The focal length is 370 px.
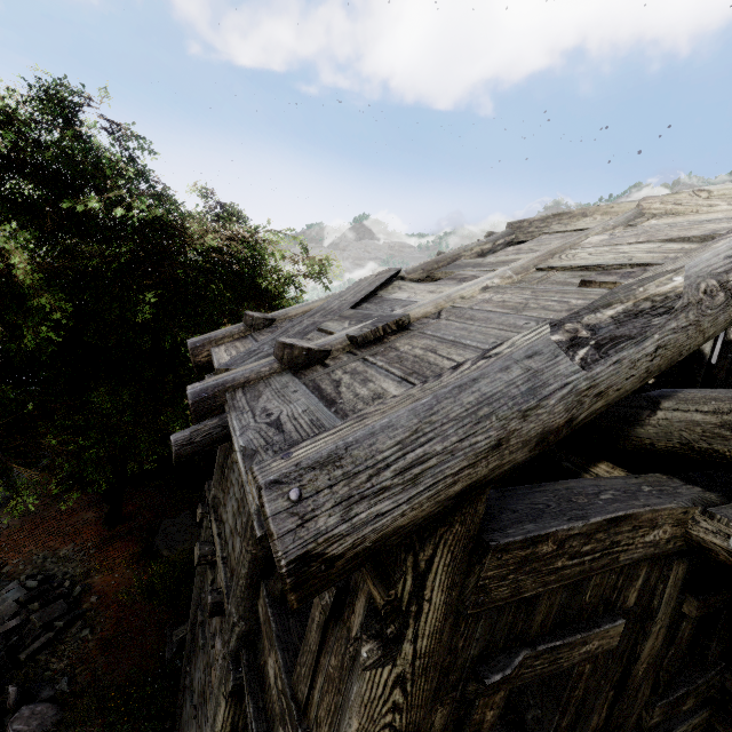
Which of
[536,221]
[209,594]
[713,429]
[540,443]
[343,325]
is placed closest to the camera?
[540,443]

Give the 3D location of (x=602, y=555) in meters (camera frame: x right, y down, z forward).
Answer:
(1.44, 1.15, 2.23)

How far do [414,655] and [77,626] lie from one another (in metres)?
12.1

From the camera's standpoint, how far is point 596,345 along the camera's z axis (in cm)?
183

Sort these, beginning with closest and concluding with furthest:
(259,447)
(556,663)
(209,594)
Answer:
(259,447), (556,663), (209,594)

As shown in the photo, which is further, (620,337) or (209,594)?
(209,594)

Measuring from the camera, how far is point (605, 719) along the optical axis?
3105 millimetres

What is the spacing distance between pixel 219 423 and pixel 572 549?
2503mm

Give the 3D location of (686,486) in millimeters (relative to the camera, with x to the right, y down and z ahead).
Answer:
(2580, 970, 2943)

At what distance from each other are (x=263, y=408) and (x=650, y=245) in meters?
3.97

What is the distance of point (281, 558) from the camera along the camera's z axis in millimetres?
1219

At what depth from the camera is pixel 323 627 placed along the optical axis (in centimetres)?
247

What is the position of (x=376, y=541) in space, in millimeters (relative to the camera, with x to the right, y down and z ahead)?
(40, 643, 1341)

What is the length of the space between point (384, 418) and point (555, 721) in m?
2.93

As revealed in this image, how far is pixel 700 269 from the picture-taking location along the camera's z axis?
82.5 inches

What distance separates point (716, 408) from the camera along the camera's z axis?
2.56 m

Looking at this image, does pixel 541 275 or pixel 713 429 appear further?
pixel 541 275

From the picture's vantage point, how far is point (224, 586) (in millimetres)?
4562

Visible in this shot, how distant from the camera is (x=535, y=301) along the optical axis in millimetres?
3271

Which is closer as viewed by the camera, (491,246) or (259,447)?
(259,447)

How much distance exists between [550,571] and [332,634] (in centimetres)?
146

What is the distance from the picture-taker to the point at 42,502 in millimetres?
15195

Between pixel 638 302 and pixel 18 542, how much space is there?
59.7 feet
